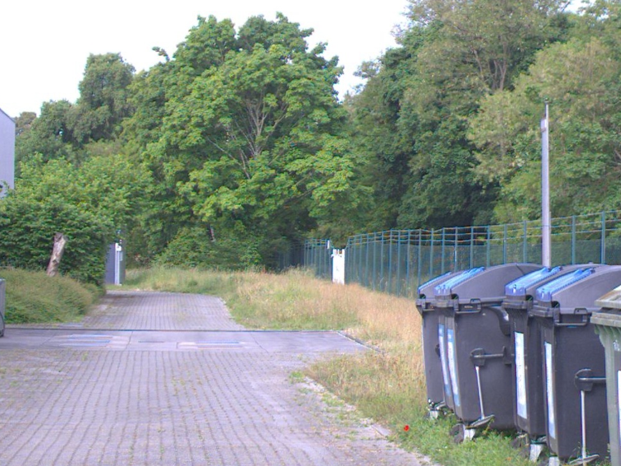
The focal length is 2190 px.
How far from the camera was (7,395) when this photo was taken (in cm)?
2516

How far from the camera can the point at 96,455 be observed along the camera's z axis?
1721 cm

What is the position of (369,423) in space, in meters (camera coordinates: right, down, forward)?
(0.59, 1.86, 21.56)

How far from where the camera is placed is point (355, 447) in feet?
60.9

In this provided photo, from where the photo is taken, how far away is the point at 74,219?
69.4 meters

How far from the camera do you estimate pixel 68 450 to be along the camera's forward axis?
17.9 m

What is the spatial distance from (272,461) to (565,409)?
3043 mm

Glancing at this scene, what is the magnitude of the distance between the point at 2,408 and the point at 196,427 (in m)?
3.69

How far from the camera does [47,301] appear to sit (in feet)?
174

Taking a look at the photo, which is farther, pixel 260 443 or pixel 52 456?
pixel 260 443

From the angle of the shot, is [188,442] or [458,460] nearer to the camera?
[458,460]

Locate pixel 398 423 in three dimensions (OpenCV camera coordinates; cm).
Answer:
(85, 185, 2136)

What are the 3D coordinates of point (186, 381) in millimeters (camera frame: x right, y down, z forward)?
(-1651, 1965, 29322)

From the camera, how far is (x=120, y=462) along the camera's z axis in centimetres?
1661

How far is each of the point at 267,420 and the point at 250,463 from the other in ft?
17.8

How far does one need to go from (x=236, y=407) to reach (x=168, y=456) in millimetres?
6920

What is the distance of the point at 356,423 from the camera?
71.4 feet

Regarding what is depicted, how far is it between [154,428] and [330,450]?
2.89m

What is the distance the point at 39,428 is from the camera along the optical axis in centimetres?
2057

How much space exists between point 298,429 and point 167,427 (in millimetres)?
1492
